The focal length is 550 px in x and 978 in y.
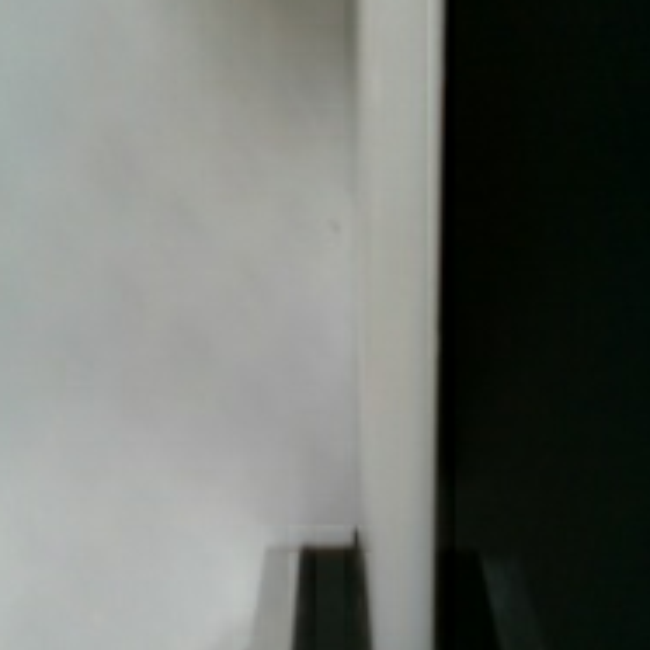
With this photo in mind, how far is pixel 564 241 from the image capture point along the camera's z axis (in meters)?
0.090

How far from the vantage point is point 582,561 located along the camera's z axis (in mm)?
101

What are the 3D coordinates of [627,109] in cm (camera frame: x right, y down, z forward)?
(4.9, -1.9, 8.6)

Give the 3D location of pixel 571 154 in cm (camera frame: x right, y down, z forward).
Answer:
(4.0, -1.5, 8.7)

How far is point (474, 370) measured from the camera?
0.093 meters

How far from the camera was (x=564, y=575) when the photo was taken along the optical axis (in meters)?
0.101

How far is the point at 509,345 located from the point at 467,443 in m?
0.012

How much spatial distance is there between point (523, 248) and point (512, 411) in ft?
0.054

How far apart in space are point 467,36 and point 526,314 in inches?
1.11

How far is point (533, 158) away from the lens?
0.087m

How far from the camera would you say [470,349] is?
92 mm

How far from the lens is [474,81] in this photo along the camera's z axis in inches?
3.32

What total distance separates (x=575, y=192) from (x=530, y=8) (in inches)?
0.74

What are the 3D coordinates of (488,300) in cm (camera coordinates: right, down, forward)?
(2.7, -0.2, 9.1)

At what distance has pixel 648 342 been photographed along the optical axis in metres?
0.094

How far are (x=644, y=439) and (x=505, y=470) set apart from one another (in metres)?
0.026

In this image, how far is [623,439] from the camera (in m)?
0.097

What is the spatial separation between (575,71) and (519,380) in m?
0.030
